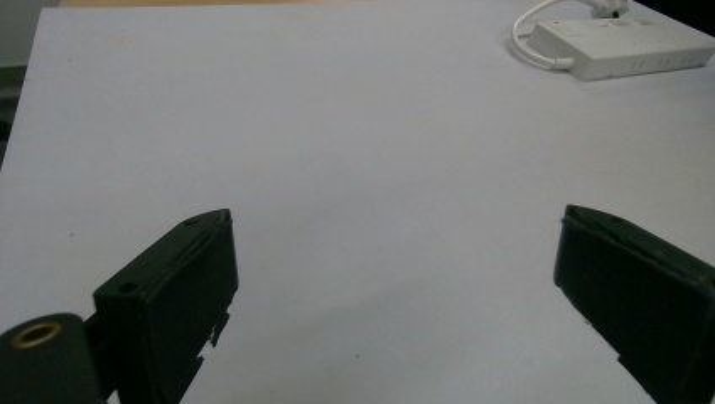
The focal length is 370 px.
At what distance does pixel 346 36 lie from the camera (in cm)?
37.4

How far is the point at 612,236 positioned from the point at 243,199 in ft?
0.592

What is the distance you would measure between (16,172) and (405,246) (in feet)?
0.732

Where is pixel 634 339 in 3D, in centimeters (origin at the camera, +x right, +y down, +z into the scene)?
(5.5, 2.7, 7.2)

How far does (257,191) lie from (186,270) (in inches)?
5.93

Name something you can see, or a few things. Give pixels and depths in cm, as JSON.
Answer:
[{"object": "strip", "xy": [624, 47], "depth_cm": 38.1}]

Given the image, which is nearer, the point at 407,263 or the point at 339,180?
the point at 407,263

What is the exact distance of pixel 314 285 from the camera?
0.179 meters

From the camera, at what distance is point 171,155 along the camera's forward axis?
0.749 feet

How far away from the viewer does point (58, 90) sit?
0.260 m

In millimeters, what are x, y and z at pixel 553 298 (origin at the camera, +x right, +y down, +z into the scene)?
(102, 50, 190)

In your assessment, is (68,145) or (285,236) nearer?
(285,236)

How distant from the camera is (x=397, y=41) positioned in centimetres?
38.0

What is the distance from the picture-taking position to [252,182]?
0.725 feet

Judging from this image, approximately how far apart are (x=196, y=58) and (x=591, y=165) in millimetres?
329

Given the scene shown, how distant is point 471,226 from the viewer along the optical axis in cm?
21.8

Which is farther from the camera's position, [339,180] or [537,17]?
[537,17]

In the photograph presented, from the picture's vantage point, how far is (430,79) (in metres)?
0.333
